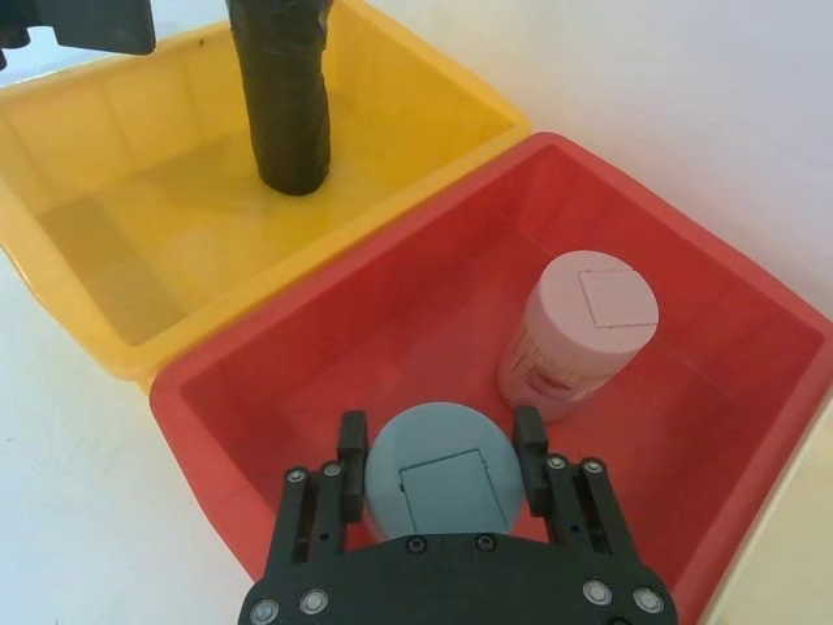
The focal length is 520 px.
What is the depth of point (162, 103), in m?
0.298
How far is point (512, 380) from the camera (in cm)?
24.7
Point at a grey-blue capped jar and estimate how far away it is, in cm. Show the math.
Location: (436, 475)
Endpoints: (366, 473), (519, 465)
Apparent span = √((519 − 366)² + (473 − 465)²) = 153 px
True span ≈ 4.6 cm
Depth = focal length × true span ÷ apparent span = 520 × 4.6 ÷ 153 = 15.6 cm
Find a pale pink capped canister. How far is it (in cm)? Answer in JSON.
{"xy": [586, 332], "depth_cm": 19.7}
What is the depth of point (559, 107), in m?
0.338
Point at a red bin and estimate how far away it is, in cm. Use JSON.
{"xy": [236, 392], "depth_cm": 20.8}
